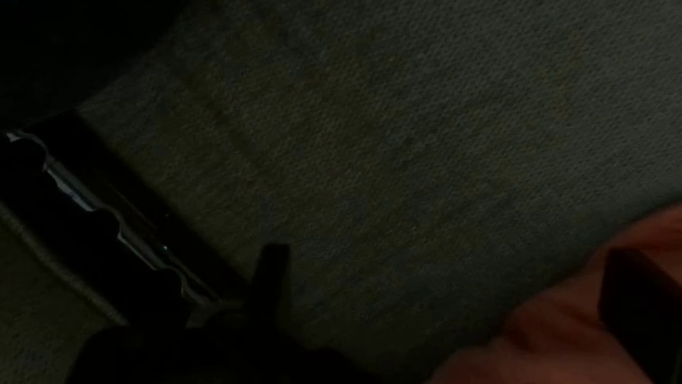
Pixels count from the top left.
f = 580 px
### Give me the depth of the dark strip @ x=97, y=209. Roughly is fine.
About 30 centimetres.

### In this picture, how far from the camera is the grey couch @ x=457, y=114? Roughly is fine.
About 29 centimetres.

### Depth reading at the spot at pixel x=632, y=176? Roughly is fine.
About 29 centimetres.

### What is the depth value of the spot at pixel x=653, y=245? Roughly is fine.
About 28 centimetres.

### Which of these two is further from the camera: the spot at pixel x=186, y=172, the spot at pixel x=49, y=374?
The spot at pixel x=186, y=172.

### How far off is the spot at pixel x=211, y=90 from whoever took this picture? Roughly is fine.
About 29 centimetres.

### What's the camera depth reading for the spot at pixel x=119, y=119? Roughly is fine.
About 30 centimetres.

### Is the separation between the spot at pixel x=452, y=137 and the camera under 70 centimetres?
Yes.

